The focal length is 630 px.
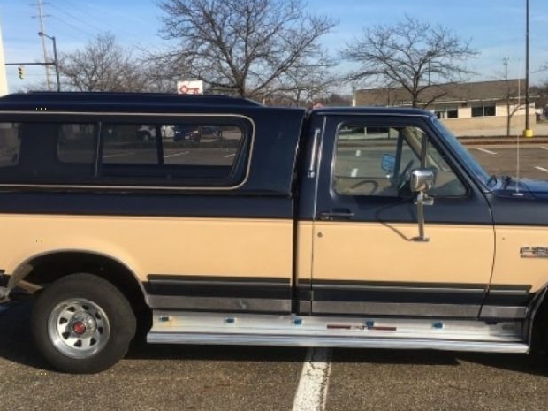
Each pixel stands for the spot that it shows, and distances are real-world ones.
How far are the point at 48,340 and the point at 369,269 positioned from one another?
93.4 inches

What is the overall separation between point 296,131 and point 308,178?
0.36 metres

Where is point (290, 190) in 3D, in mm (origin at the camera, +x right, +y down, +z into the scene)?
(113, -101, 4333)

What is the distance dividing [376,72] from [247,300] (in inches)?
1428

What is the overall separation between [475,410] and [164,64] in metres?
31.9

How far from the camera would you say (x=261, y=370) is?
180 inches

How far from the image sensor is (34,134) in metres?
4.58

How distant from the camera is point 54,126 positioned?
15.0 feet

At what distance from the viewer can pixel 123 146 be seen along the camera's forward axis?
4.59 metres

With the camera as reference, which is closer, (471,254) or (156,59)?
(471,254)

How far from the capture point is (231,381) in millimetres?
4393

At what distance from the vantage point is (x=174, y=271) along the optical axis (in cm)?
444

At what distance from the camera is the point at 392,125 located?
4.48 m

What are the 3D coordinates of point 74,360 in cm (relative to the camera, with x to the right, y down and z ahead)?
(-145, 112, 451)

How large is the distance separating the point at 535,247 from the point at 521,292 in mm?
322

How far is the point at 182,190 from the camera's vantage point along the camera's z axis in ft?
14.4

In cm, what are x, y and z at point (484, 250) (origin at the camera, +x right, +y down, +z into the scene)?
(143, 31, 421)

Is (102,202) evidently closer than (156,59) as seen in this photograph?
Yes

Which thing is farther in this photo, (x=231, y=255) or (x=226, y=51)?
(x=226, y=51)

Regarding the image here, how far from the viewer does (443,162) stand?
173 inches

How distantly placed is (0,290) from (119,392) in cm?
118
